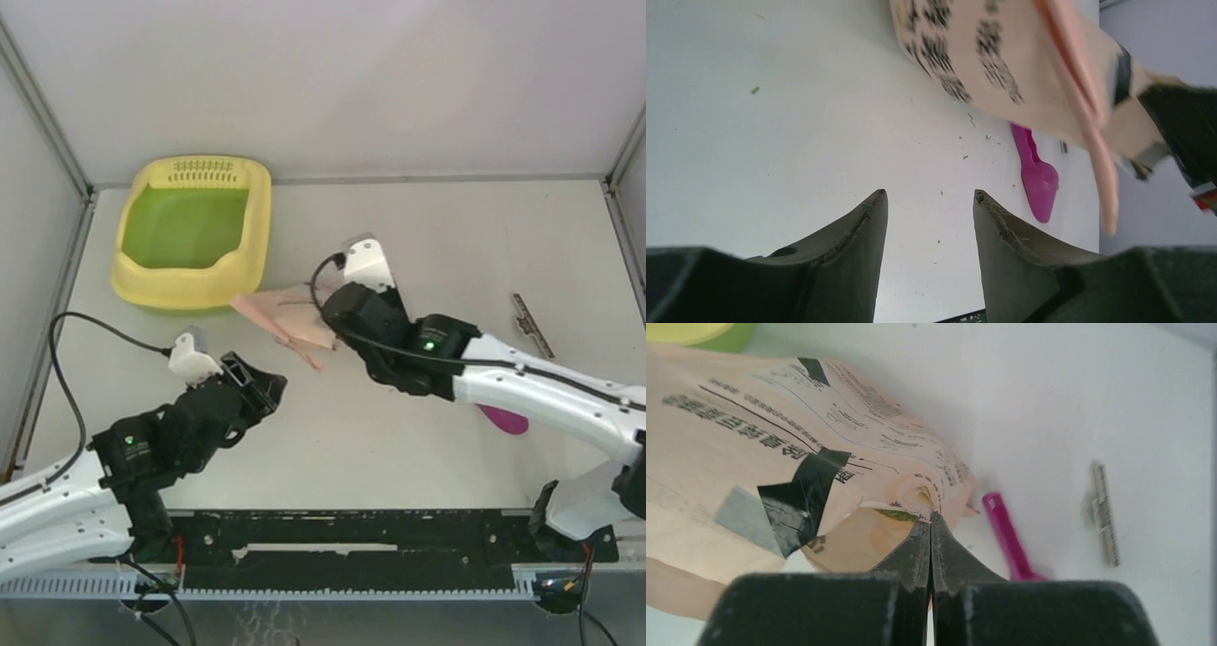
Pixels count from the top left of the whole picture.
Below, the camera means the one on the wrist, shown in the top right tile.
(1) Is the magenta scoop at pixel [1038, 178] on the left or right of the gripper as seen in the photo?
Solution: Right.
(2) How far should I advance the hand so its fingertips are level with the magenta scoop at pixel [1038, 178] in centimeters?
Solution: 19.3 centimetres.
